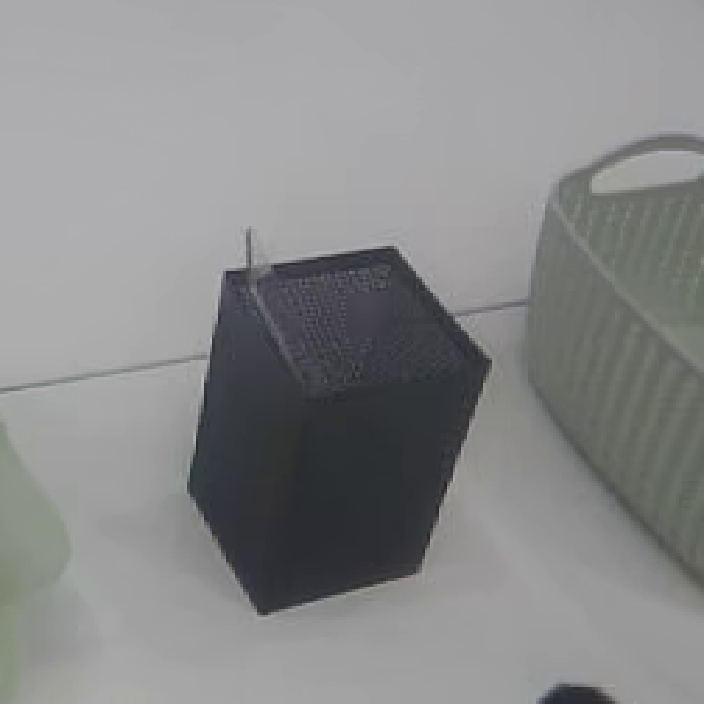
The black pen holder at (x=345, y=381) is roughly 0.095 metres across.
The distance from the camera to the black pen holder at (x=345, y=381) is 0.447 metres.
